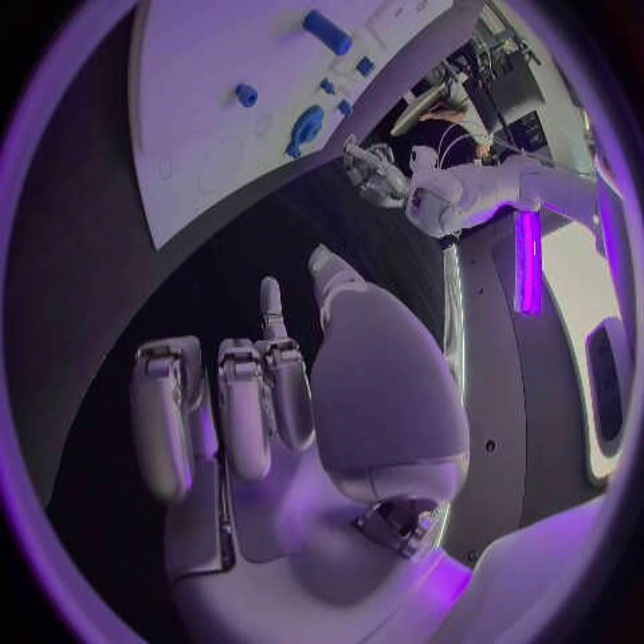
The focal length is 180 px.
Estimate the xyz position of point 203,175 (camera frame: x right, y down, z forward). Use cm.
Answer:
(-11.8, -12.1, 14.0)

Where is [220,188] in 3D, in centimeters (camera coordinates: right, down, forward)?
(-12.1, -13.4, 18.3)

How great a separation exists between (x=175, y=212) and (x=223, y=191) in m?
0.074

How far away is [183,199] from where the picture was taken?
138 mm

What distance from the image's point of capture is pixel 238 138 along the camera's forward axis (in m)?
0.141

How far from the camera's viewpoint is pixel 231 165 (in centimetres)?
16.8

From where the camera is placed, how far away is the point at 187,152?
101 mm

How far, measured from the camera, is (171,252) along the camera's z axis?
193 mm

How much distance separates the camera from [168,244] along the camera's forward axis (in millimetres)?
179

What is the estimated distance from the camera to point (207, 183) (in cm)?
15.5

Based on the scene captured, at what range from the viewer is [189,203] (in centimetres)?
15.2

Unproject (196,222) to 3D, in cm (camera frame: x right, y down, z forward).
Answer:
(-17.4, -11.5, 20.9)

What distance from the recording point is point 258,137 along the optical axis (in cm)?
16.6
